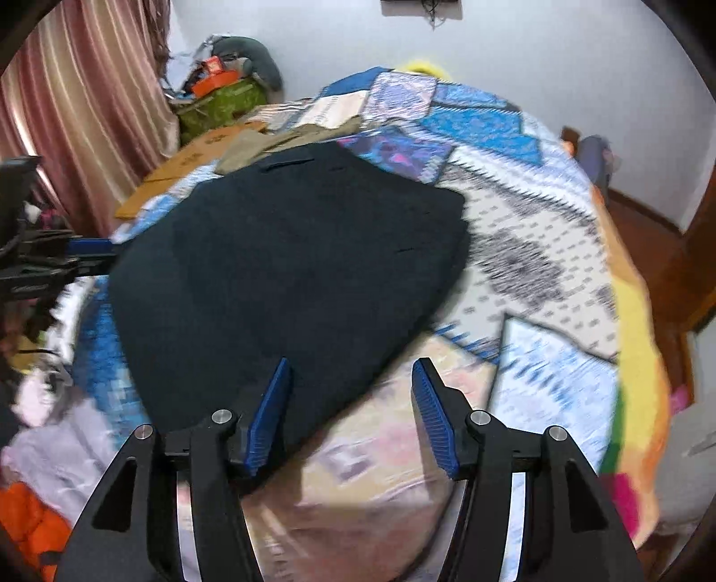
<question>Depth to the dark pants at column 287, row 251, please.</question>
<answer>The depth is 0.160 metres.</answer>
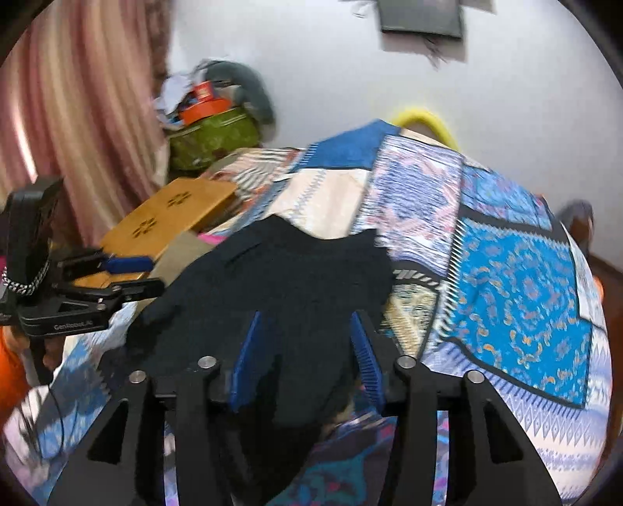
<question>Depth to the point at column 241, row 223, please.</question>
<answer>The depth is 0.461 metres.</answer>
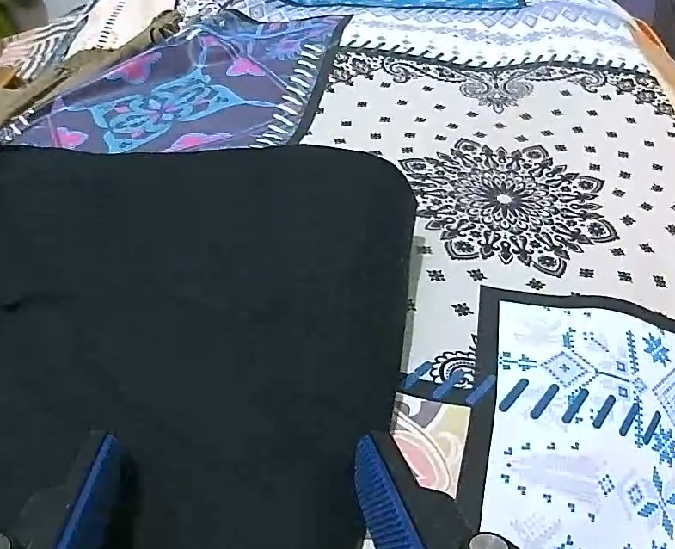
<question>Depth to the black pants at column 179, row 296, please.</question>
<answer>The depth is 0.146 metres.</answer>
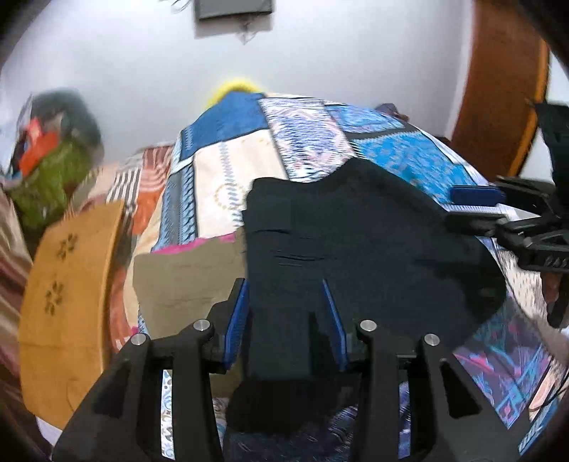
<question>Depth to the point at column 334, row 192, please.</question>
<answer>The depth is 0.243 metres.</answer>
